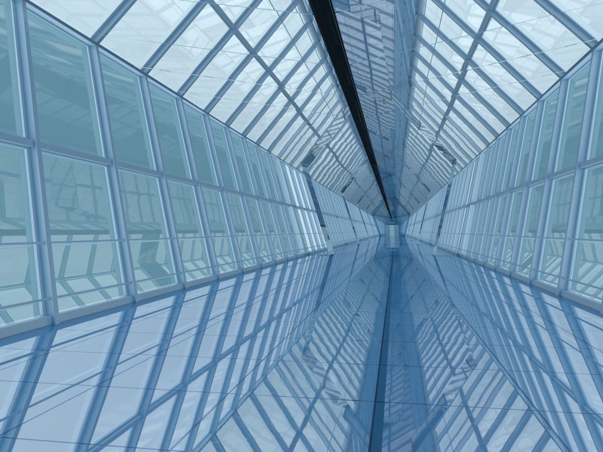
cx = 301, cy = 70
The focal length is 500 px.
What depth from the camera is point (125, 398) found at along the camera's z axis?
132 inches

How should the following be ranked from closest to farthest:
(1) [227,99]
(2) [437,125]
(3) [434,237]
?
(1) [227,99], (2) [437,125], (3) [434,237]

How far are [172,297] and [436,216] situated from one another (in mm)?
36132

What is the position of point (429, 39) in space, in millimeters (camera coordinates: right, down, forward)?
(1910, -471, 7435)

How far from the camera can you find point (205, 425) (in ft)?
9.48

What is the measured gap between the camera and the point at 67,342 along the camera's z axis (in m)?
5.04

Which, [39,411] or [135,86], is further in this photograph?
[135,86]

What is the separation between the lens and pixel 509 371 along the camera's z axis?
399cm

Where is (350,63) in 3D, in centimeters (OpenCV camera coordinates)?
(77, -11, 779)

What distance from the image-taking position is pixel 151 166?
3453cm

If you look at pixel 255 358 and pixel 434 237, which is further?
pixel 434 237

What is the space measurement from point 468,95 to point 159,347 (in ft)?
28.4

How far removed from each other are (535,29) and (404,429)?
21.6 ft

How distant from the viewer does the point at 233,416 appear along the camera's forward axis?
9.93ft

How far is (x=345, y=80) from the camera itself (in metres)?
9.07

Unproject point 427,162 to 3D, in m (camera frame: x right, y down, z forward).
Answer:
(5.58, 4.06, 22.14)

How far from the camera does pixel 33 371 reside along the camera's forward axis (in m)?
4.02

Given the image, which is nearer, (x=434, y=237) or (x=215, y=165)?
(x=215, y=165)

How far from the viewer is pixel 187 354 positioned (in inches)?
179

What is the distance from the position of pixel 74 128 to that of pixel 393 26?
3993 cm

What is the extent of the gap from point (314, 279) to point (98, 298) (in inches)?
1112

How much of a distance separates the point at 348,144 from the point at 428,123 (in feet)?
9.61

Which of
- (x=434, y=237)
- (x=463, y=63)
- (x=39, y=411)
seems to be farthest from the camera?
(x=434, y=237)
